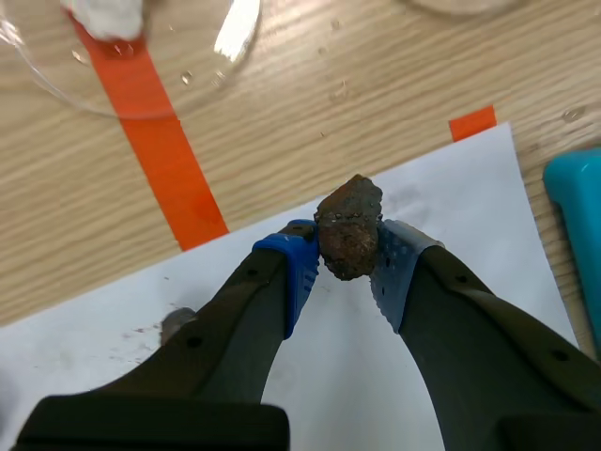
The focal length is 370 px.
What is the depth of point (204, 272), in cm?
14.8
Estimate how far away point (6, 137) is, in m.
0.135
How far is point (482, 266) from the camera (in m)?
0.158
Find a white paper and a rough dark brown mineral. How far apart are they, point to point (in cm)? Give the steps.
White paper: pixel (347, 382), depth ≈ 15.9 cm
Rough dark brown mineral: pixel (347, 216), depth ≈ 13.8 cm
Difference in the image plane ≈ 7.1 cm
Depth difference = 15.9 − 13.8 = 2.1 cm
Distance = √(difference in the image plane² + depth difference²) = √(7.1² + 2.1²) = 7.4 cm
